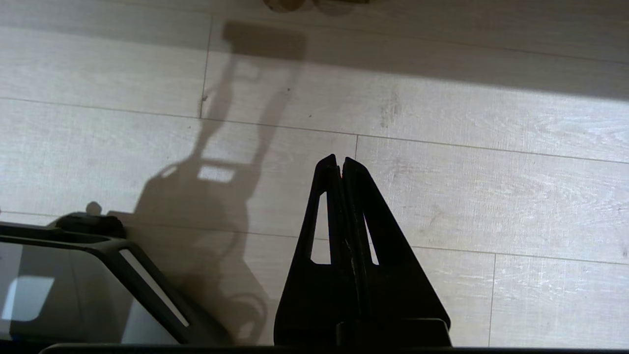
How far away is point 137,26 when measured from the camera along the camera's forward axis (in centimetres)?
57.7

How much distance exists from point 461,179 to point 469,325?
11.02 inches

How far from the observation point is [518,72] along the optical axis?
2.048 ft

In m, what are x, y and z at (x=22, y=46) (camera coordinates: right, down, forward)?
(-0.520, -0.227, 0.562)

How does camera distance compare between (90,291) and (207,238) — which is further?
(207,238)

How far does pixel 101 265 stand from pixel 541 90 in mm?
779

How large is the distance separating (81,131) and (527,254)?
0.867 meters

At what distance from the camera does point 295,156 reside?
23.20 inches

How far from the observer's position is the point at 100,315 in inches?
12.64

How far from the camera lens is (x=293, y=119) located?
59.1 cm

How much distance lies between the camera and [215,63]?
0.585 m

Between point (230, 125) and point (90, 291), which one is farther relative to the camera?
point (230, 125)

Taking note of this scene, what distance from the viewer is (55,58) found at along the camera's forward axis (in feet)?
1.855

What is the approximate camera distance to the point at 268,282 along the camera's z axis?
0.577 m

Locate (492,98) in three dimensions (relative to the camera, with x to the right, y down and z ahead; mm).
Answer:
(345, -150, 619)

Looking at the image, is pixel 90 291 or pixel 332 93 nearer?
pixel 90 291

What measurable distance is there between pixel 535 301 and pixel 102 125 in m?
0.882

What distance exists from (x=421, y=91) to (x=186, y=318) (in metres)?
0.541

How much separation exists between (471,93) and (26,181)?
83.2 centimetres

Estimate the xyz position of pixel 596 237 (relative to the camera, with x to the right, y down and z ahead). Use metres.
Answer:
(0.563, 0.127, 0.629)

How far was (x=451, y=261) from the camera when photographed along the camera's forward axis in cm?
60.1
